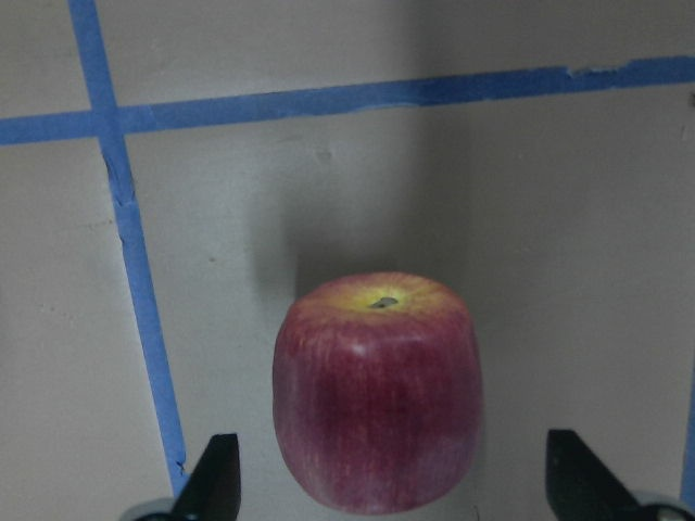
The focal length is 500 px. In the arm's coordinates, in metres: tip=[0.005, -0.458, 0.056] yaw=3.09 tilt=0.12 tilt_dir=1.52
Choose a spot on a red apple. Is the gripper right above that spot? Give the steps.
Red apple: at (376, 391)
Going straight down, the gripper lands at: (389, 443)
Offset right in the image ≈ -0.004 m
Offset up in the image ≈ 0.024 m
Image right, in the arm's axes = (cos(yaw), sin(yaw)) = (cos(3.09), sin(3.09)) = (-0.999, 0.052)
Image up, in the arm's axes = (-sin(yaw), cos(yaw)) = (-0.052, -0.999)
Move = offset right × image right + offset up × image up = -0.004 × (-0.999, 0.052) + 0.024 × (-0.052, -0.999) = (0.003, -0.024) m
Goal = tip + move = (0.005, -0.458) + (0.003, -0.024) = (0.008, -0.482) m
Length of the move = √(0.003² + (-0.024)²) = 0.024 m
Lined up (within 0.02 m)? 0.024 ≥ 0.02, so no
